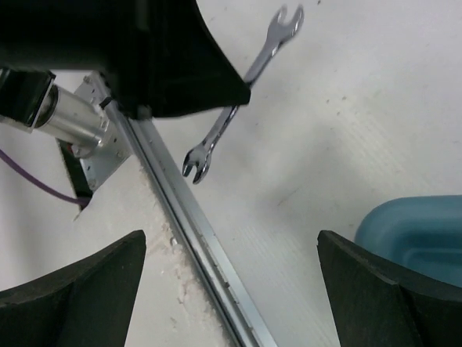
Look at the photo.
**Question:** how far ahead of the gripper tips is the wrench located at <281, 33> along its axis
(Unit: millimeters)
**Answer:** Approximately 147 millimeters.

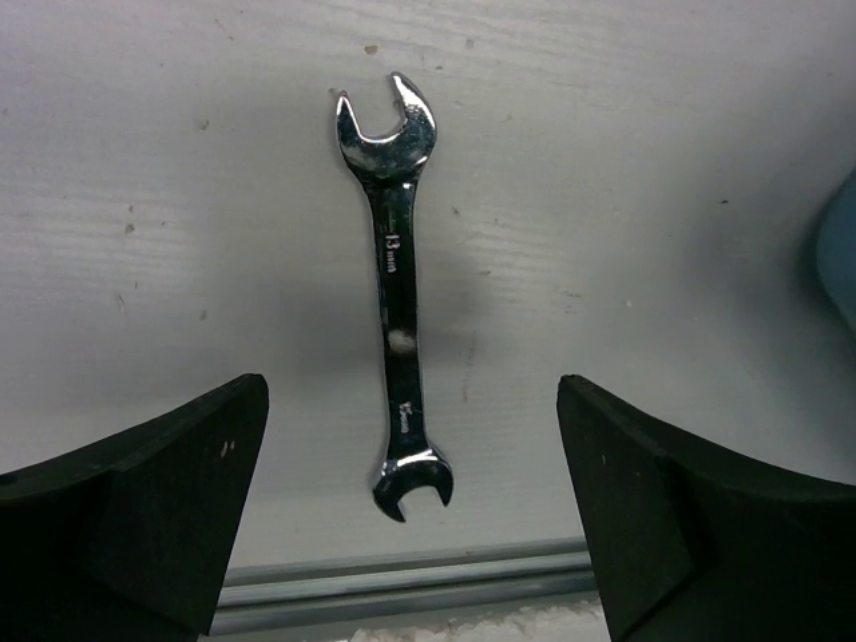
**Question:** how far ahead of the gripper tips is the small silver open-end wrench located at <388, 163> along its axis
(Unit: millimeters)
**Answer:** Approximately 49 millimeters.

